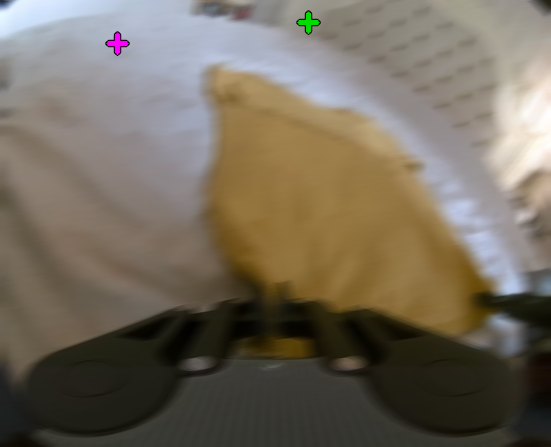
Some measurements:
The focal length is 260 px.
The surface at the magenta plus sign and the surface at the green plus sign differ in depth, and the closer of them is the surface at the magenta plus sign.
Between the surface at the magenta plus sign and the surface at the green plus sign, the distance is 132 cm.
